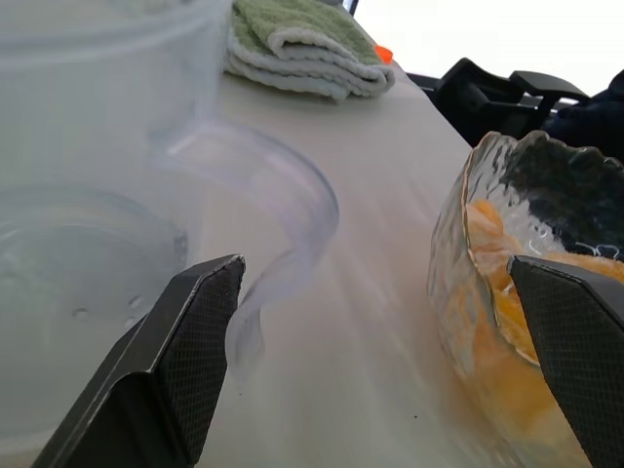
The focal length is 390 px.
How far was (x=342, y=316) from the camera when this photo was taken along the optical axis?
0.163 meters

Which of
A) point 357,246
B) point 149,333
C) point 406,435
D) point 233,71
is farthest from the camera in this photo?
point 233,71

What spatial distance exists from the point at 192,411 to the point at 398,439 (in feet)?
0.319

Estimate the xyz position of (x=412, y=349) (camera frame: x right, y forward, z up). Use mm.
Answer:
(45, 165, -49)

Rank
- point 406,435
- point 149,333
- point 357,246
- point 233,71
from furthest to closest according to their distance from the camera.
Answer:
point 233,71
point 357,246
point 406,435
point 149,333

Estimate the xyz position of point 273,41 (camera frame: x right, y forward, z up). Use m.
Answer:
(-0.024, 0.267, 0.133)

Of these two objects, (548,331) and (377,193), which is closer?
(548,331)

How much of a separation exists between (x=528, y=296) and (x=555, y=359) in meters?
0.015

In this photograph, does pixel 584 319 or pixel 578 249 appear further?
pixel 578 249

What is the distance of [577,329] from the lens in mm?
73

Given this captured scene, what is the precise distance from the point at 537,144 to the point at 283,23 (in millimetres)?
214

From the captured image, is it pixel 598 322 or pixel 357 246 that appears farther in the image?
pixel 357 246

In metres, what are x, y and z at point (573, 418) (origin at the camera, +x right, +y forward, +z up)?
(0.050, 0.072, -0.035)

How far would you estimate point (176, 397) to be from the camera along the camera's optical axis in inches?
2.39

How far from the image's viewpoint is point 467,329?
0.140 meters

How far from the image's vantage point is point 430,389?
0.505 feet

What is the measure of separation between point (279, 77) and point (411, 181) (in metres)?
0.120

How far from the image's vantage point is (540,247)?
214 mm

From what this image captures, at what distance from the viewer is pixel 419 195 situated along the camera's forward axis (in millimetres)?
258

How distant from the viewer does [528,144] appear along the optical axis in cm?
19.7

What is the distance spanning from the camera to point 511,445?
13.9 cm

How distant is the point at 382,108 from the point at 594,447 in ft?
1.010

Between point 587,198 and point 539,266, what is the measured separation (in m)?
0.158
